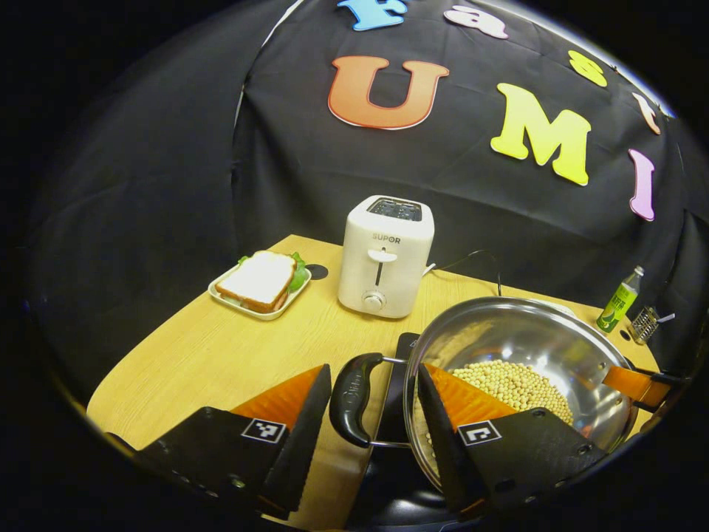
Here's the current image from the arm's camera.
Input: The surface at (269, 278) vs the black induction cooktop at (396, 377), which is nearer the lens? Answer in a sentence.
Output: When the surface at (269, 278) and the black induction cooktop at (396, 377) are compared by distance to the camera, the closer is the black induction cooktop at (396, 377).
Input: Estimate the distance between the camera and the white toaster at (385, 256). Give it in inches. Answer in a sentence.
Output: The depth at the white toaster at (385, 256) is 11.3in.
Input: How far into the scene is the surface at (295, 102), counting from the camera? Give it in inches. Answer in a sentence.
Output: The distance between the lens and the surface at (295, 102) is 17.8in.
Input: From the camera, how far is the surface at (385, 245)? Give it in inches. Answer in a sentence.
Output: The surface at (385, 245) is at a depth of 11.2in.
